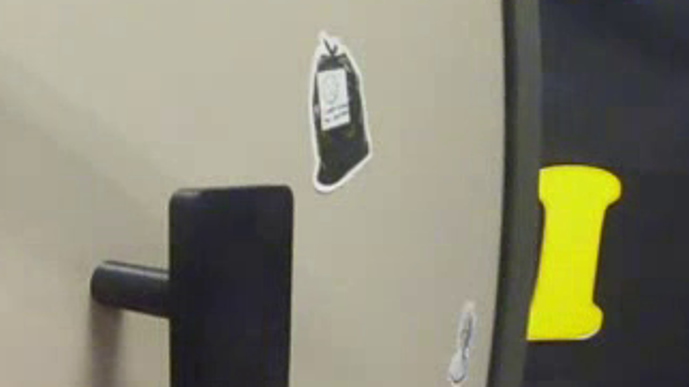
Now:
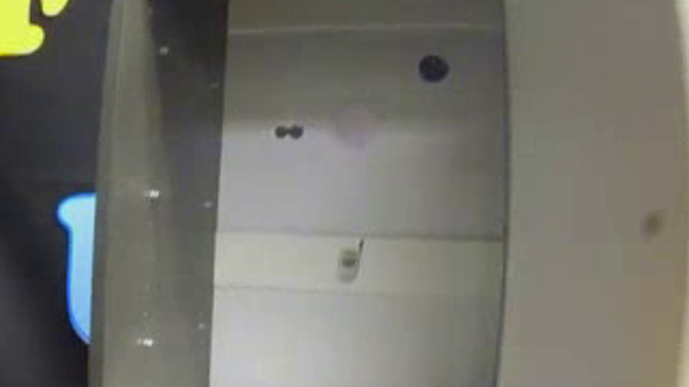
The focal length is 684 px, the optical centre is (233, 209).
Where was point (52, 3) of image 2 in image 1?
out of view
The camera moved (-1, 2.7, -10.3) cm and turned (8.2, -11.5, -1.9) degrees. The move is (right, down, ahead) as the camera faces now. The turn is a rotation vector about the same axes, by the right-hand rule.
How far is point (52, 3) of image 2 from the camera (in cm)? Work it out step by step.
In image 1: out of view, so can't triangulate
Estimated depth ≈ 113.0 cm
